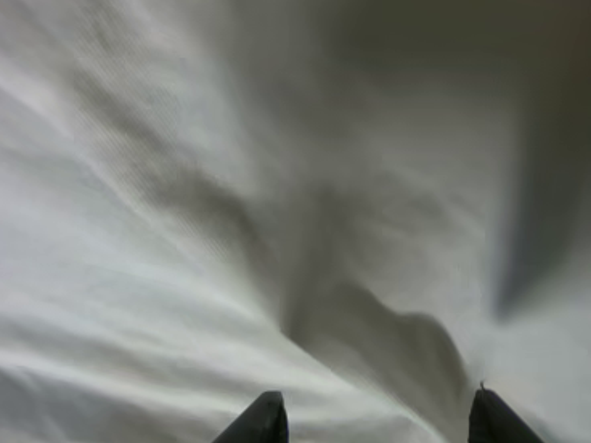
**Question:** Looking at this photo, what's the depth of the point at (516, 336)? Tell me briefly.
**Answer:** Looking through the camera, the point at (516, 336) is about 10.6 cm away.

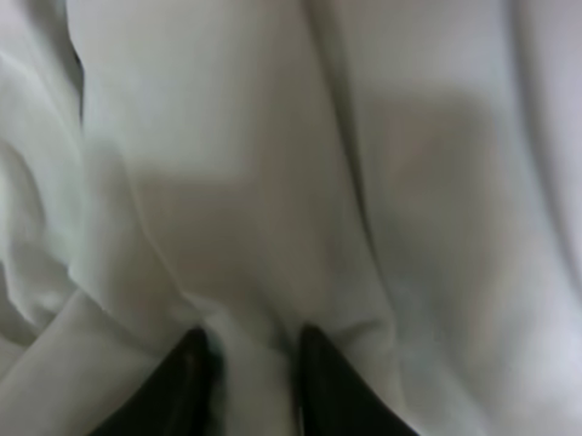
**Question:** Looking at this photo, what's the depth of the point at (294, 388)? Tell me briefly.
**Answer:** Looking through the camera, the point at (294, 388) is about 9.7 cm away.

